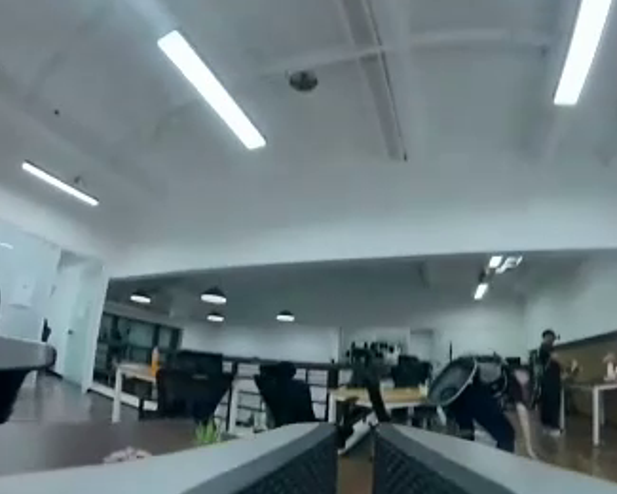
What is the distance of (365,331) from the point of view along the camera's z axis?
4.48 m

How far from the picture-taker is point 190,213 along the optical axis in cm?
430.0

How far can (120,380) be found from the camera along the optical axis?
2.53 metres

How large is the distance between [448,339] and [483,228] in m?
2.26

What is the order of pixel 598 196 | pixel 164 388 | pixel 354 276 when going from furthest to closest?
pixel 354 276 → pixel 598 196 → pixel 164 388

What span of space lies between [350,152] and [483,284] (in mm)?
2947

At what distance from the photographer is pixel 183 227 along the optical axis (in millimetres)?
4289

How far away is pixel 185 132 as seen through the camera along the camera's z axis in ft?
11.31

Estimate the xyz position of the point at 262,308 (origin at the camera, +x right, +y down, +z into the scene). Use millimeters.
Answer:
(-846, 1110, 5129)

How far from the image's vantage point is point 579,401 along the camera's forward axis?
2.87m

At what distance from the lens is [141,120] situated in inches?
133.96

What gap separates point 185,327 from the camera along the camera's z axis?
543.0 centimetres

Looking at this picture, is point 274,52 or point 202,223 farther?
point 202,223

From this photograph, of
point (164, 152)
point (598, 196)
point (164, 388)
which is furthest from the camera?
point (164, 152)

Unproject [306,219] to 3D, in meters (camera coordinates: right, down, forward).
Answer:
(-0.025, -0.327, 3.391)

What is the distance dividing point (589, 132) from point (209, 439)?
12.158 feet

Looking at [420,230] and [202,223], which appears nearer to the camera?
[420,230]

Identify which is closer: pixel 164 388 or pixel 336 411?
pixel 164 388

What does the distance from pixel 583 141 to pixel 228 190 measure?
14.541ft

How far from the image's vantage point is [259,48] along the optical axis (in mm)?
2358

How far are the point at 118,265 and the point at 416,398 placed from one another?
16.930ft

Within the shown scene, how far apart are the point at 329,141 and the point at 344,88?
31.00 inches

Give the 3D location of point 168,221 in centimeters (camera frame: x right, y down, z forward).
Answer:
(-226.6, -43.9, 450.1)
